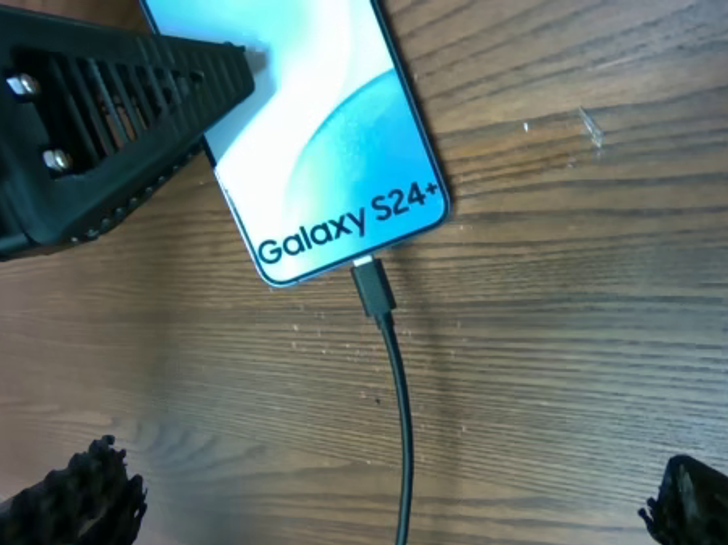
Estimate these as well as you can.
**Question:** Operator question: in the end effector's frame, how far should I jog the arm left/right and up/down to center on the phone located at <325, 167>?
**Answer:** 3.1 centimetres to the left; 3.0 centimetres up.

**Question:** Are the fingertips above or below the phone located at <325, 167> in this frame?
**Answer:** Below.

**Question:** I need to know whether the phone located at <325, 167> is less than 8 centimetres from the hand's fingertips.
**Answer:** No.

